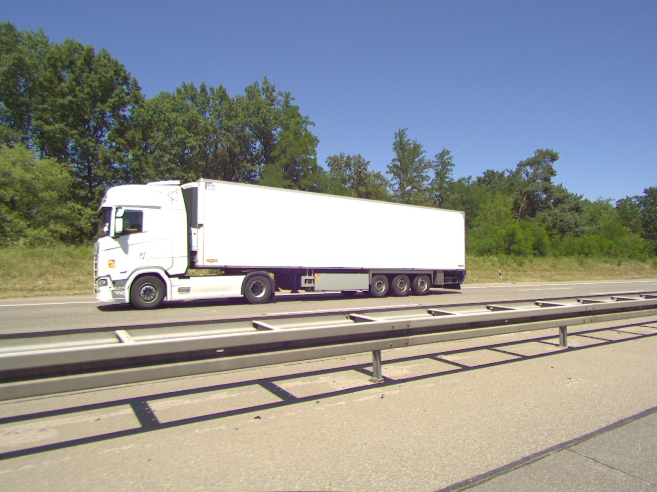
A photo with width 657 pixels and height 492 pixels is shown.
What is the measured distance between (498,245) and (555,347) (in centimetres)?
4384

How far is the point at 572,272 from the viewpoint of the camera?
148 ft

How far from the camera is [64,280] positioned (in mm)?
19406

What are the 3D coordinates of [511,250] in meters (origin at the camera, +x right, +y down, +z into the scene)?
(20.34, 0.45, 46.47)

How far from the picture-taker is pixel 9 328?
26.4ft

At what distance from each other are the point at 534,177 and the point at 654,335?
5990 centimetres

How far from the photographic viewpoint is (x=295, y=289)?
1545 cm

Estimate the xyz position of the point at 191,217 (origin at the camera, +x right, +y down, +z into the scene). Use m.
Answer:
(-4.65, -0.93, 13.45)

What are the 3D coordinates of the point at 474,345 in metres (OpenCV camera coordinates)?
(2.35, 1.55, 6.67)

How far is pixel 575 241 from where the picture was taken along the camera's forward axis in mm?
57048

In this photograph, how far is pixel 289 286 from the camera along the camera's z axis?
15449 millimetres

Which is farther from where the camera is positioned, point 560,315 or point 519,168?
point 519,168

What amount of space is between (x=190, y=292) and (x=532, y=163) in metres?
61.3

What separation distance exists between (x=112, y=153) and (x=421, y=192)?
118 feet

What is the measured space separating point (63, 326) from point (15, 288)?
12.7 meters

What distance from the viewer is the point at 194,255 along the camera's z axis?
1324 centimetres

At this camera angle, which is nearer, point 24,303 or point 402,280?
point 24,303

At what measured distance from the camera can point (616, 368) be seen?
5612 mm

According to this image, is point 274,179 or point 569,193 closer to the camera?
point 274,179

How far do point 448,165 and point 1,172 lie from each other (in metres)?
49.2

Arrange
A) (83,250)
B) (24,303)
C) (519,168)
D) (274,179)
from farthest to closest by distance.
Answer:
(519,168), (274,179), (83,250), (24,303)

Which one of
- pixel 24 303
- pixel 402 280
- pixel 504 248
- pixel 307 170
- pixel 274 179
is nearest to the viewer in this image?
pixel 24 303

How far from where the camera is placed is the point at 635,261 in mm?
57947
